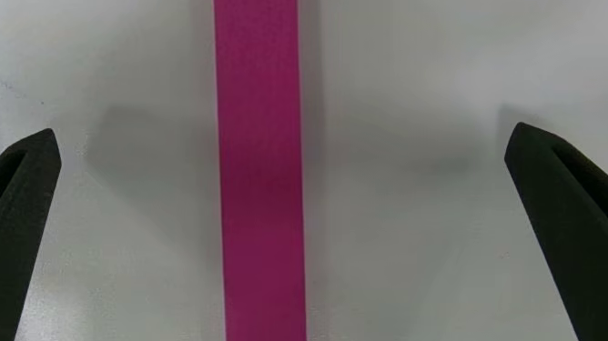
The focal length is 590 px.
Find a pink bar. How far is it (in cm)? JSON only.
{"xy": [259, 201], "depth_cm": 12.7}
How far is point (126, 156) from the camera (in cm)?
13.5
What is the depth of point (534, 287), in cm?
13.3
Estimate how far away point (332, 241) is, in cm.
13.4
